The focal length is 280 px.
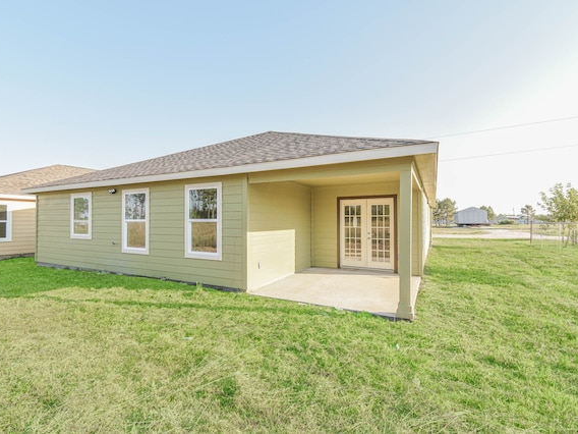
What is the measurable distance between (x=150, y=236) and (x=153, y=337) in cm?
394

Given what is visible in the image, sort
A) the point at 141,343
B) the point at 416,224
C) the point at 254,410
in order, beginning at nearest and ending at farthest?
1. the point at 254,410
2. the point at 141,343
3. the point at 416,224

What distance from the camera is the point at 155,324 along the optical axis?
3.78m

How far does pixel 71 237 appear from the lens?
8.01 meters

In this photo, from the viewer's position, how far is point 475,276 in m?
7.28

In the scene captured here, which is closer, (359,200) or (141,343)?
(141,343)

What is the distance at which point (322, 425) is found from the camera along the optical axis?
6.42ft

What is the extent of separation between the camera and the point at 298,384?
2.45 meters

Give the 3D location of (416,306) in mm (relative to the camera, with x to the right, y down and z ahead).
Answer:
(2166, 1513, 4796)

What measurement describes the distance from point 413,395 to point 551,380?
1378mm

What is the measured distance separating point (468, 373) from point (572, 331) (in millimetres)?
2259

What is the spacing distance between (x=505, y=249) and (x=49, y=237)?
62.1 feet

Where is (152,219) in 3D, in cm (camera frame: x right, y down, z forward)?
(-338, 6, 666)

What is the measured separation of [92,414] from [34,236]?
12.3m

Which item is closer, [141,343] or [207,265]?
[141,343]

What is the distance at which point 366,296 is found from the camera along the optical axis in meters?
5.28

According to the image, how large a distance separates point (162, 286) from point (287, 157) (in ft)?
12.5

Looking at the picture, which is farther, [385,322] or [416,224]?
[416,224]

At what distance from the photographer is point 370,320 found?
4011 mm

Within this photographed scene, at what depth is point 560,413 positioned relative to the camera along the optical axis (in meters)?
2.14

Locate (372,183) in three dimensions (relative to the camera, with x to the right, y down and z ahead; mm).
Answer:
(2392, -955, 8017)

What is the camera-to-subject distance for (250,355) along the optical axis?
2.96 meters

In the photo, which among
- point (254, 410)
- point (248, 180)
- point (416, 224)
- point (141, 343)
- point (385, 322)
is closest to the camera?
point (254, 410)
